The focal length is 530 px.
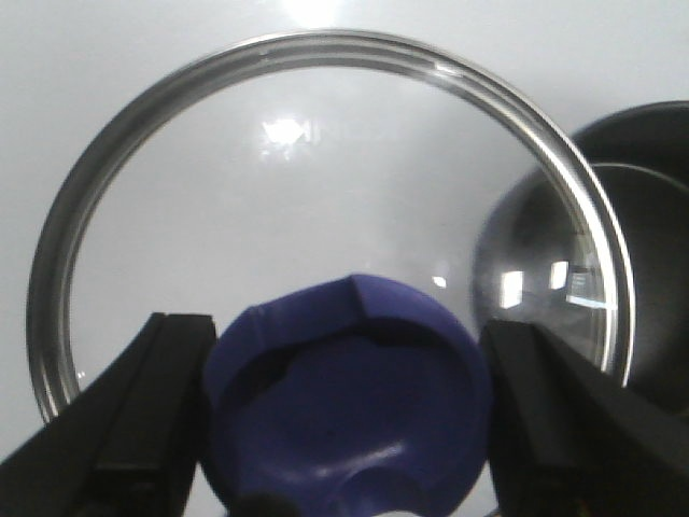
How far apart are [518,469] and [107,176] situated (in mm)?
129

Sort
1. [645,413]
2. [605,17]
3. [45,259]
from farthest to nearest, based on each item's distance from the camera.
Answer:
[605,17]
[45,259]
[645,413]

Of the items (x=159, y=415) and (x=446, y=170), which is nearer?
(x=159, y=415)

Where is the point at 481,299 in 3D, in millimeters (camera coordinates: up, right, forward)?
(-37, 77, 299)

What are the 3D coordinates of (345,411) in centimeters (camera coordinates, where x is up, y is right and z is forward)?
(-3.1, 0.0, 9.3)

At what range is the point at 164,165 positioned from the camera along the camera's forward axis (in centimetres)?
32.5

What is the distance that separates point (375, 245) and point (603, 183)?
0.14 m

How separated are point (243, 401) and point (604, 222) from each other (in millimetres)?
133

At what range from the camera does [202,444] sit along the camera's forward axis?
0.298 ft

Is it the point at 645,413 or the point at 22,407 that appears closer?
the point at 645,413

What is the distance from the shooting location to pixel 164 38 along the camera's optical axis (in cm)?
32.8

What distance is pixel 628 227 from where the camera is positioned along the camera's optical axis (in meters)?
0.30

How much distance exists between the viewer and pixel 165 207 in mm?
324

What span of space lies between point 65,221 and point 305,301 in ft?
0.30

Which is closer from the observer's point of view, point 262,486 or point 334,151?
point 262,486

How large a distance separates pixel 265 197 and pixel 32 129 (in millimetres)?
152

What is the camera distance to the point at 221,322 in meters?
0.32

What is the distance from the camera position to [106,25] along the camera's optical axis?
330 mm

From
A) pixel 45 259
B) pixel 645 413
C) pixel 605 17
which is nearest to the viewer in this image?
pixel 645 413

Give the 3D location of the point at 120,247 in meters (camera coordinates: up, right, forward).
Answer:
(-0.008, -0.138, 0.325)

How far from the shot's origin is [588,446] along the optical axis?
0.08 m

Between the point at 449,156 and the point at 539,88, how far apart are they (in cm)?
6.5

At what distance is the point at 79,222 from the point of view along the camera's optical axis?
0.495 feet
